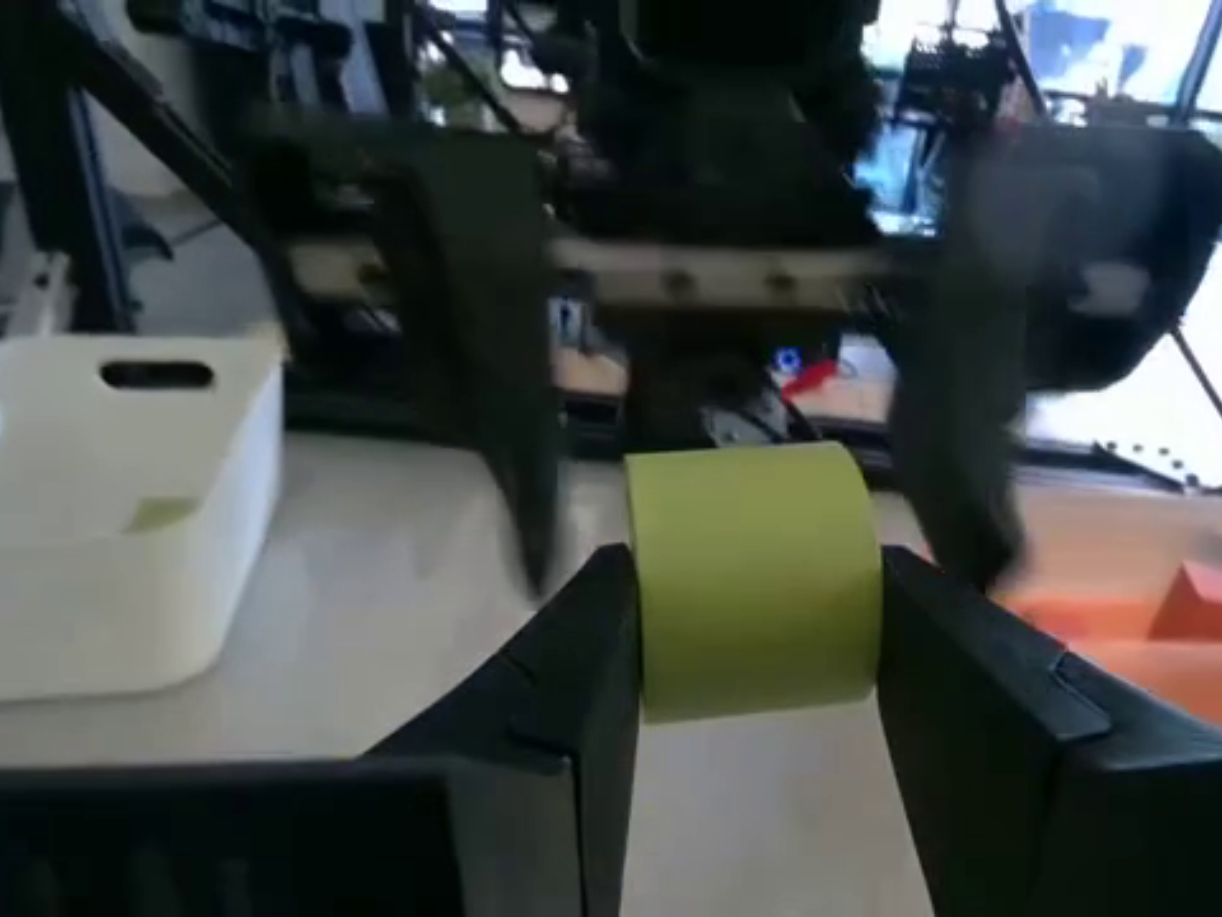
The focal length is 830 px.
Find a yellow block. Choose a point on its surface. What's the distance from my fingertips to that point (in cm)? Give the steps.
Where the fingertips would meet: pixel (774, 590), depth ≈ 10.9 cm
Yellow block: pixel (754, 531), depth ≈ 9.6 cm
Forward = object depth − fingertip depth = 9.6 − 10.9 = -1.3 cm
Right of the fingertips ≈ -0.4 cm
Down from the fingertips ≈ -0.9 cm
Total distance = √(forward² + right² + down²) = √((-1.3)² + (-0.4)² + (-0.9)²) = 1.6 cm
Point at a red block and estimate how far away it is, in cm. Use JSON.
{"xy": [1213, 612], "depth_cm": 37.3}
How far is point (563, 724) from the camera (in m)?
0.063
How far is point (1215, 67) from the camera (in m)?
3.748
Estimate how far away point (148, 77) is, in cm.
45.1
